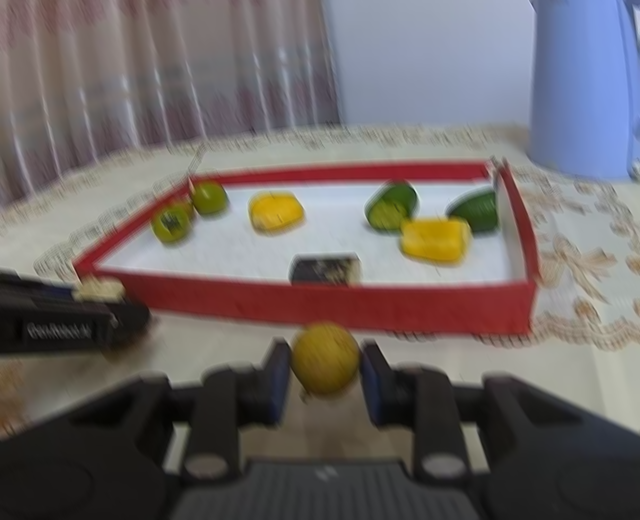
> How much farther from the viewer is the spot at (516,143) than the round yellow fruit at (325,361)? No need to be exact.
about 15 in
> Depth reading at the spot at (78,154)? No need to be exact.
about 37 in
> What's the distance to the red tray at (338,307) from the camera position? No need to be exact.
about 8 in
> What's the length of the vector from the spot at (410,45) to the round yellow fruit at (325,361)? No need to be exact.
about 50 in
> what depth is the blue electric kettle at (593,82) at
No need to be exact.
about 13 in
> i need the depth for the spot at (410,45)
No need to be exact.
about 45 in
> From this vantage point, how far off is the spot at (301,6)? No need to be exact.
about 48 in
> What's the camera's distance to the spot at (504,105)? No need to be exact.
about 41 in
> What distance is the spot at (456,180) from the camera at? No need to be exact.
about 14 in
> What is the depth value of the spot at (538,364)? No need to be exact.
about 7 in
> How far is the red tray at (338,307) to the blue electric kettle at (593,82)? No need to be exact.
about 15 in
